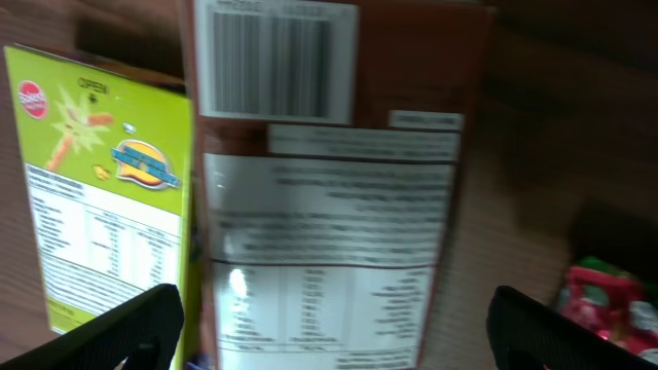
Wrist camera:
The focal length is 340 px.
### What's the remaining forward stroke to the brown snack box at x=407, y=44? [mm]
15

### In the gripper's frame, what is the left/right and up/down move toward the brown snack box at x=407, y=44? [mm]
19 to the right and 67 up

